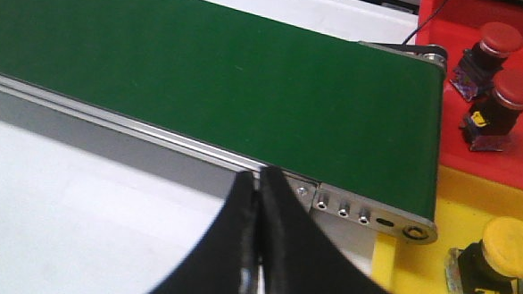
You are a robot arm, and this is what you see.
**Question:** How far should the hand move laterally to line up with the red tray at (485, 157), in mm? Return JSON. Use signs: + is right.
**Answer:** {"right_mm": 204}

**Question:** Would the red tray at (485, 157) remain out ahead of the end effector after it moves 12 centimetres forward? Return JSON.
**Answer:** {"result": true}

